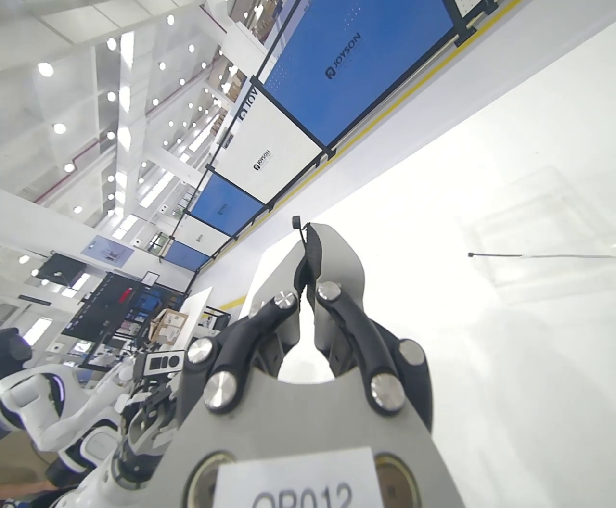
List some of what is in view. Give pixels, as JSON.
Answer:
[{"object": "black zip tie", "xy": [298, 225]}]

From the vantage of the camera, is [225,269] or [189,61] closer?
[225,269]

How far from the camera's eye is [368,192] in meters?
0.524

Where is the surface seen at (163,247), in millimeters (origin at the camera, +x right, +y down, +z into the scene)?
(-3393, 190, 4586)

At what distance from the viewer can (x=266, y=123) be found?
2.125 metres

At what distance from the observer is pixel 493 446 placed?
0.599ft

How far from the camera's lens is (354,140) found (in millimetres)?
2148

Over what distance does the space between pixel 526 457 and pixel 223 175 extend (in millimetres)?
2948

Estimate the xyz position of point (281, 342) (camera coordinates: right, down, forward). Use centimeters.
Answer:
(-1.6, 4.1, 8.5)

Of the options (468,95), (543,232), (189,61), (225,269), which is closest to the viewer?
(543,232)

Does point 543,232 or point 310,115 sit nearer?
point 543,232

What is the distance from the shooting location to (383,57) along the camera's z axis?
1705mm

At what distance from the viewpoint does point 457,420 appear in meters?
0.209

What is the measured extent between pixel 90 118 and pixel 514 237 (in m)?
5.823

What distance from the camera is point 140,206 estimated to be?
4783 millimetres

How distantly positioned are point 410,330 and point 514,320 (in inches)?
4.41

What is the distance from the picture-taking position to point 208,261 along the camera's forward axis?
14.624 feet

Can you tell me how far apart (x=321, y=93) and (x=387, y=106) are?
637 mm
